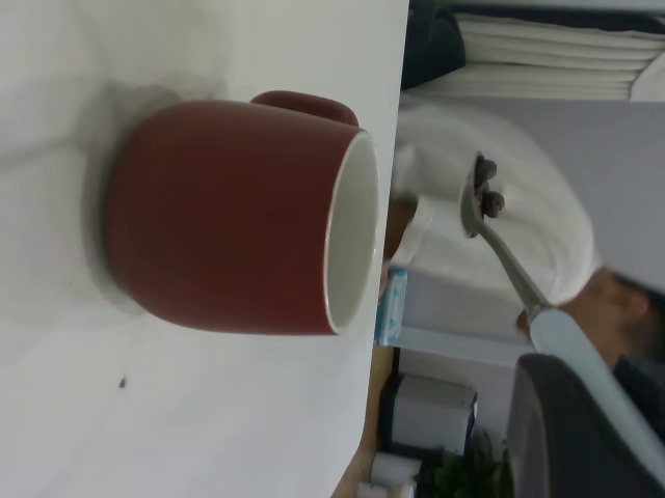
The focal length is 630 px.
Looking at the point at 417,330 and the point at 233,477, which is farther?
the point at 417,330

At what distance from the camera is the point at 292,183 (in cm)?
21.4

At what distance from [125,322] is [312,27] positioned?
0.832ft

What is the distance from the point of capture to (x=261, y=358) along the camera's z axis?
0.41m

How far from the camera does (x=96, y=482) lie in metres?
0.26

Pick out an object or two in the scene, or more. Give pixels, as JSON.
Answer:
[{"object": "spoon", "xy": [509, 259]}]

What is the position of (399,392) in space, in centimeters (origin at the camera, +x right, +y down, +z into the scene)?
(34.4, 78.5, 365.8)

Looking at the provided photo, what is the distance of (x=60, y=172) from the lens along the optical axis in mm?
213

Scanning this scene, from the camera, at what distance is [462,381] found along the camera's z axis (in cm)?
369.2

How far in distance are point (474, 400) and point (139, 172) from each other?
363.8 cm

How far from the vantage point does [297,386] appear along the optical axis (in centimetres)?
50.7

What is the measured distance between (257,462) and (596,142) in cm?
109.0

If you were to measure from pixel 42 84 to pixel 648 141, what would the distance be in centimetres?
128.8

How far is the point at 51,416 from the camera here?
227 millimetres

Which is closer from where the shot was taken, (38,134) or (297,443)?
(38,134)

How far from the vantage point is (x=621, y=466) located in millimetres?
85

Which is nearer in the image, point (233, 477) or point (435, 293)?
point (233, 477)

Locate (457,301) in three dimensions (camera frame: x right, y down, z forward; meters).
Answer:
(0.283, 0.108, 1.522)
